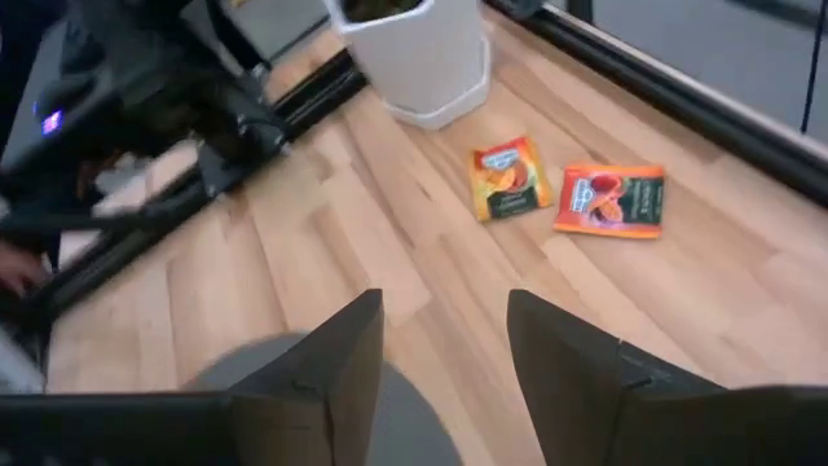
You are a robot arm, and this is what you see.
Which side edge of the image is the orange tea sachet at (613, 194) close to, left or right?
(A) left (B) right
B
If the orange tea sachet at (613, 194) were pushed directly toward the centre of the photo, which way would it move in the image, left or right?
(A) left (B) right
A
